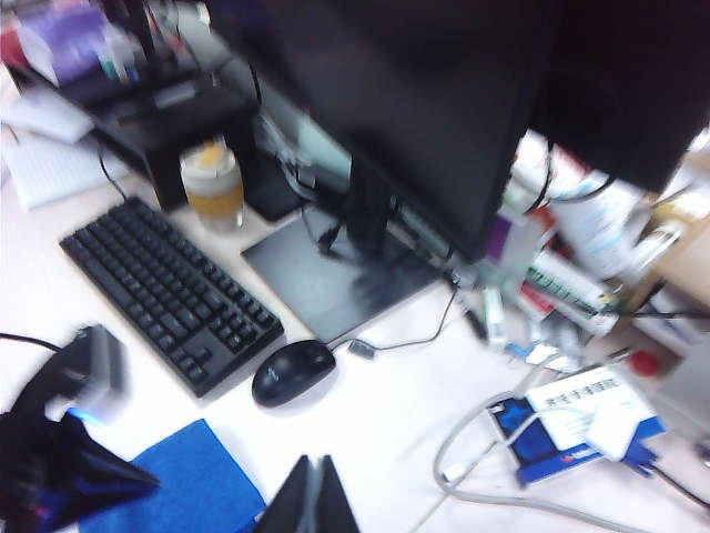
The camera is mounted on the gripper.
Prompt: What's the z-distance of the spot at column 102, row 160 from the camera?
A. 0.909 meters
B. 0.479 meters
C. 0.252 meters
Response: A.

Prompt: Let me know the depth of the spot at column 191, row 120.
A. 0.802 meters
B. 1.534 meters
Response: A.

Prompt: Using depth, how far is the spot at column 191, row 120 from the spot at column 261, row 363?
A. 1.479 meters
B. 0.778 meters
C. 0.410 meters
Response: C.

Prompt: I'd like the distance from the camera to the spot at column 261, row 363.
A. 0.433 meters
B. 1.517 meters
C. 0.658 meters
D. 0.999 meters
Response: C.

